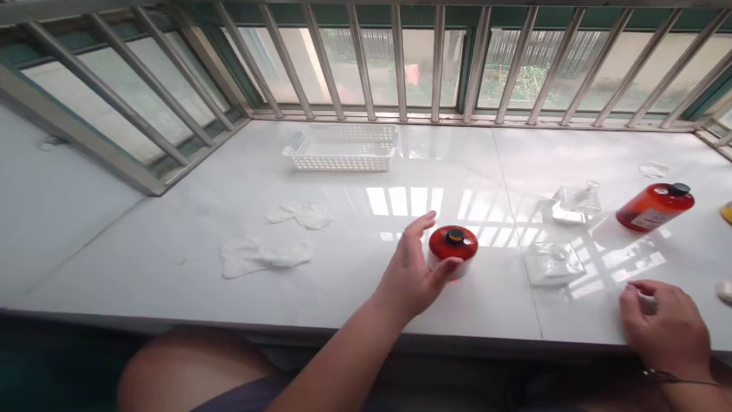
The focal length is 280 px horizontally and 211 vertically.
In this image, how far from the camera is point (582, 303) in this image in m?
0.435

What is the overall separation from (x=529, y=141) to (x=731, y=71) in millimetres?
555

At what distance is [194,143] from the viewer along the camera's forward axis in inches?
33.24

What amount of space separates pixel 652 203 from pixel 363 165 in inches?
23.05

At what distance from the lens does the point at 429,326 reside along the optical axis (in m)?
0.468

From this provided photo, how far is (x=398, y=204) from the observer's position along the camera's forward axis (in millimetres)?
1334

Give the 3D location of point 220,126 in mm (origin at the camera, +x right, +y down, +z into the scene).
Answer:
(-427, -317, 882)

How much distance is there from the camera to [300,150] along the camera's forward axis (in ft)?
2.430

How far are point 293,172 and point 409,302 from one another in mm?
522

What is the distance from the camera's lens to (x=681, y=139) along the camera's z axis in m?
0.613

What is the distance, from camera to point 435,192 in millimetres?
1265

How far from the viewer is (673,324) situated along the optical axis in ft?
1.090

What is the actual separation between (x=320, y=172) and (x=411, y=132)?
34.2cm

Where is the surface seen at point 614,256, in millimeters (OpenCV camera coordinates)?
(1175, 334, 1198)

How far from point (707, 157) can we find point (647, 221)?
19.38 inches

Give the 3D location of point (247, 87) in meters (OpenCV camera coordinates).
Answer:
(-0.376, -0.501, 0.895)

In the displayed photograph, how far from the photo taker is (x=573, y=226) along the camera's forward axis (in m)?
0.517

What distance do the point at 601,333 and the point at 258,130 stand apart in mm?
1011
